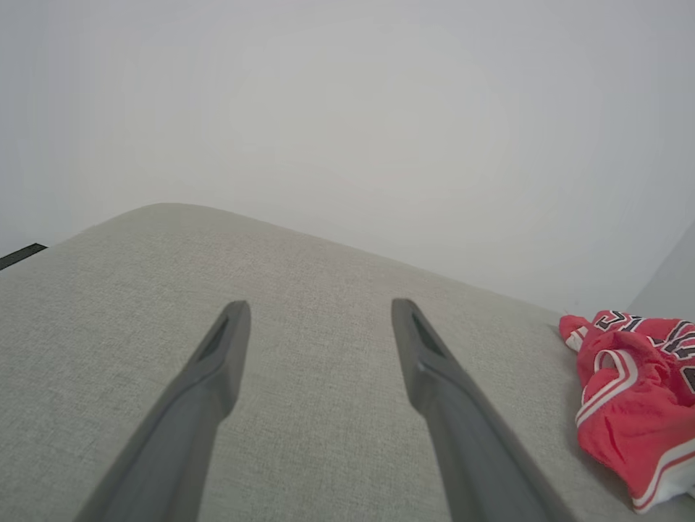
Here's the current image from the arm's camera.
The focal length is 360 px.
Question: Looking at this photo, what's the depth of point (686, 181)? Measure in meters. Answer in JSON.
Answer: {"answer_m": 0.624}

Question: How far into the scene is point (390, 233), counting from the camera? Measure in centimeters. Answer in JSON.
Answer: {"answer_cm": 71.3}

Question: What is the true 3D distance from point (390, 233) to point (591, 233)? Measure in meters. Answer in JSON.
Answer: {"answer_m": 0.372}

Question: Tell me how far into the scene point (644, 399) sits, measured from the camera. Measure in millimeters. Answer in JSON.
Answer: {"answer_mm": 278}

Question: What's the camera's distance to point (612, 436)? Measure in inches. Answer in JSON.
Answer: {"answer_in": 10.6}

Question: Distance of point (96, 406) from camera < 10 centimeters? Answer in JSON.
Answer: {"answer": false}

